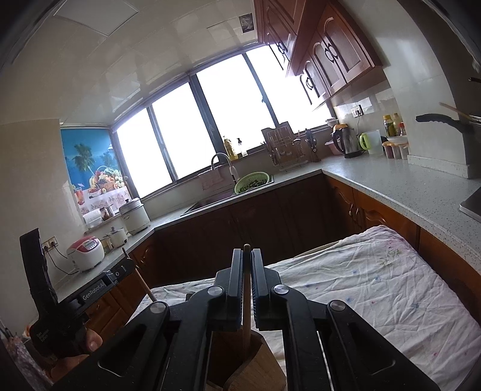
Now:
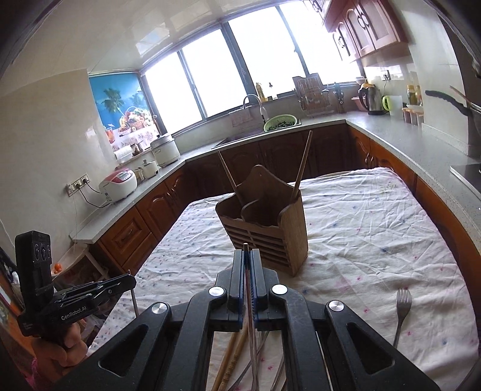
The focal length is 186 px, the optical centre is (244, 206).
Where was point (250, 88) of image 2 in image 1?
[219, 146]
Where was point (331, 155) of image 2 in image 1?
[310, 211]
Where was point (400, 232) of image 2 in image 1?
[414, 324]
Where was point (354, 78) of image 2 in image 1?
[325, 121]
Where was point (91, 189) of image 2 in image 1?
[60, 254]
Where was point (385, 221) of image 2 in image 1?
[393, 313]
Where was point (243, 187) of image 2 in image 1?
hidden
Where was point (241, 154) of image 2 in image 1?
[211, 221]
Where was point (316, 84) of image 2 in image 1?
[286, 135]
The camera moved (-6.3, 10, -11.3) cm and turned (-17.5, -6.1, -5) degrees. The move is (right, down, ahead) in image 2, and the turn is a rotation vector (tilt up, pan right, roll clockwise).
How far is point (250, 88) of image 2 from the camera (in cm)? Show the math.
Same point in image 1: (219, 146)
Lens distortion: too large to triangulate
Depth ≈ 177.9 cm
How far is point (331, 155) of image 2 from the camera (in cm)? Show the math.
Same point in image 1: (310, 211)
Lens distortion: too large to triangulate
Depth ≈ 126.4 cm
